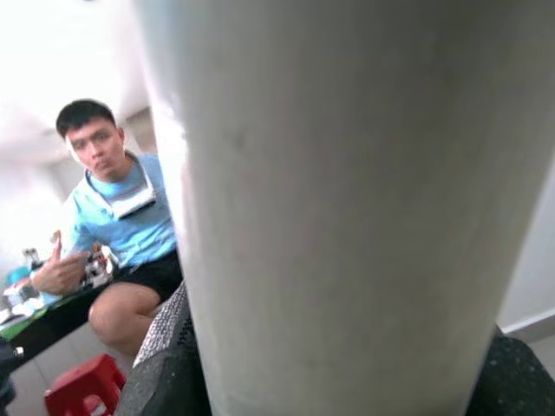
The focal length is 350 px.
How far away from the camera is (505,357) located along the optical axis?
65 mm

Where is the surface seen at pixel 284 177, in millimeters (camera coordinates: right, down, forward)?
(1, -4, 46)

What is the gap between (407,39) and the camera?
40mm

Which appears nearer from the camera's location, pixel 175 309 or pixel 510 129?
pixel 510 129

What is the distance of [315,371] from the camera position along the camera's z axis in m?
0.058

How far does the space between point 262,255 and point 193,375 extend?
0.029 meters

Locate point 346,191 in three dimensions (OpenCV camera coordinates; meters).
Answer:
(0.009, -0.002, 0.046)

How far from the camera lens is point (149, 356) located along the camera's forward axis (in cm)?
6.3

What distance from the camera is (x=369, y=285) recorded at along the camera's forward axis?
0.051 metres

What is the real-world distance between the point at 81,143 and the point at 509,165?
44.43 inches

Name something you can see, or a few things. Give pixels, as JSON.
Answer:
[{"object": "red stool", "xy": [82, 391]}, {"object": "seated person", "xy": [112, 225]}]

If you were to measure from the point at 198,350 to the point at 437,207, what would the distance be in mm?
48

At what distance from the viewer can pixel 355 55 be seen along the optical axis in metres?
0.040

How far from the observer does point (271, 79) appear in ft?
0.140

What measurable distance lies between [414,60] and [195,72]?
2.7 cm

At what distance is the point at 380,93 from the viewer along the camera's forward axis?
0.042m

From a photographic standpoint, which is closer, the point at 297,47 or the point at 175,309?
the point at 297,47
